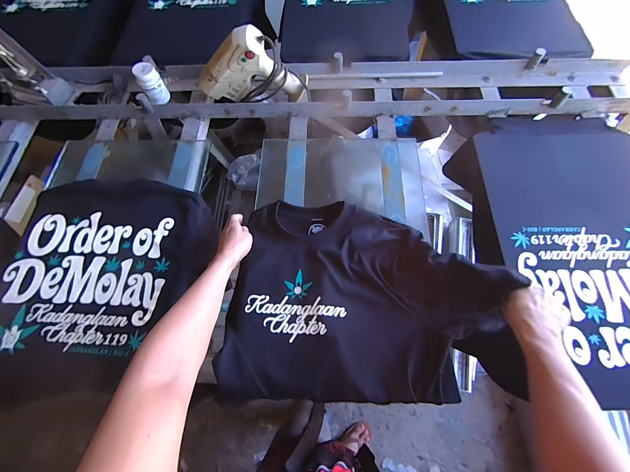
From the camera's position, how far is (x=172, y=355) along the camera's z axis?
37.9cm

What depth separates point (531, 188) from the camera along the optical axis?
26.63 inches

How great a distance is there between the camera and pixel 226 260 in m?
0.534

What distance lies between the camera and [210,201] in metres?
1.544

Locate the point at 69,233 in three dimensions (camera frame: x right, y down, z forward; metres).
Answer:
(-0.598, -0.007, 0.698)

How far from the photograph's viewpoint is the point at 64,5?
115.1 cm

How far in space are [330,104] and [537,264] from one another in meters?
0.624

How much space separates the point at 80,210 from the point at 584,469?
1.028m

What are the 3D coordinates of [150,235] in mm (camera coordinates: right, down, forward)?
(-392, -1, 682)

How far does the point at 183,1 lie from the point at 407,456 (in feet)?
6.871

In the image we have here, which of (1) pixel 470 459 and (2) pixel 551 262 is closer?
(2) pixel 551 262

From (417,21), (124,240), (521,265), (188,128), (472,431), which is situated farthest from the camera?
(472,431)

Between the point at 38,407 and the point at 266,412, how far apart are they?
3.494ft

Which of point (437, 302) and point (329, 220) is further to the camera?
point (329, 220)

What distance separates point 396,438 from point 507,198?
1171 millimetres

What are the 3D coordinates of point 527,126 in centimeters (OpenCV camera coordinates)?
(55.6, -28.6, 75.2)

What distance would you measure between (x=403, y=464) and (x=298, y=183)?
132.3 cm

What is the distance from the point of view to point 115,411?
0.304m

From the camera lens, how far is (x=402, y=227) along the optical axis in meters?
0.638

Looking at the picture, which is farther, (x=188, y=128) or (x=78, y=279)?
(x=188, y=128)

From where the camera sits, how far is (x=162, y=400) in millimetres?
325

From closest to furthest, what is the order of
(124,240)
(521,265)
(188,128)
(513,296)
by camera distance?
(513,296) < (521,265) < (124,240) < (188,128)

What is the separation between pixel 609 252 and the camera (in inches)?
24.01
